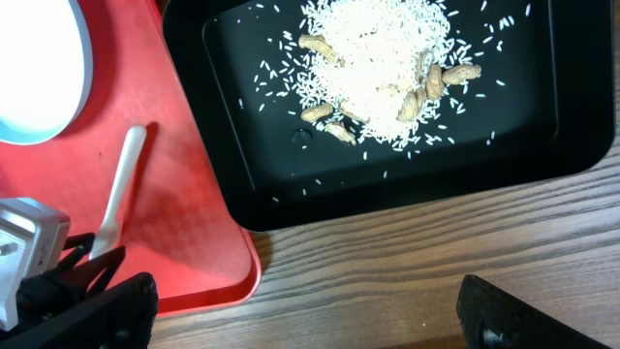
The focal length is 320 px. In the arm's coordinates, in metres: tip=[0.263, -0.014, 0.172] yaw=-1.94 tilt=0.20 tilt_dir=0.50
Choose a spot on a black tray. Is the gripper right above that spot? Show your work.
Black tray: at (547, 112)
Going straight down, the gripper lands at: (341, 153)
Gap right in the image ≈ 0.149 m
Gap up in the image ≈ 0.038 m
Image right, in the arm's axes = (cos(yaw), sin(yaw)) = (cos(-1.94), sin(-1.94)) = (-0.361, -0.933)
Image up, in the arm's axes = (-sin(yaw), cos(yaw)) = (0.933, -0.361)
Move = gap right × image right + gap up × image up = 0.149 × (-0.361, -0.933) + 0.038 × (0.933, -0.361) = (-0.018, -0.153) m
New position = tip + move = (0.263, -0.014) + (-0.018, -0.153) = (0.245, -0.167) m
Distance to move = √((-0.018)² + (-0.153)²) = 0.154 m
Lined up (within 0.02 m)? 0.154 ≥ 0.02, so no
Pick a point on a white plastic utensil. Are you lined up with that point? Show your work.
White plastic utensil: at (108, 236)
Going straight down, the gripper lands at: (341, 153)
Gap right in the image ≈ -0.229 m
Gap up in the image ≈ -0.092 m
Image right, in the arm's axes = (cos(yaw), sin(yaw)) = (cos(-1.94), sin(-1.94)) = (-0.361, -0.933)
Image up, in the arm's axes = (-sin(yaw), cos(yaw)) = (0.933, -0.361)
Move = gap right × image right + gap up × image up = -0.229 × (-0.361, -0.933) + (-0.092) × (0.933, -0.361) = (-0.003, 0.247) m
New position = tip + move = (0.263, -0.014) + (-0.003, 0.247) = (0.260, 0.233) m
Distance to move = √((-0.003)² + 0.247²) = 0.247 m
Lined up (within 0.02 m)? 0.247 ≥ 0.02, so no
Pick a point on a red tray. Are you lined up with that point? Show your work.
Red tray: at (188, 245)
Going straight down, the gripper lands at: (341, 153)
Gap right in the image ≈ -0.153 m
Gap up in the image ≈ -0.105 m
Image right, in the arm's axes = (cos(yaw), sin(yaw)) = (cos(-1.94), sin(-1.94)) = (-0.361, -0.933)
Image up, in the arm's axes = (-sin(yaw), cos(yaw)) = (0.933, -0.361)
Move = gap right × image right + gap up × image up = -0.153 × (-0.361, -0.933) + (-0.105) × (0.933, -0.361) = (-0.043, 0.181) m
New position = tip + move = (0.263, -0.014) + (-0.043, 0.181) = (0.220, 0.167) m
Distance to move = √((-0.043)² + 0.181²) = 0.186 m
Lined up (within 0.02 m)? 0.186 ≥ 0.02, so no
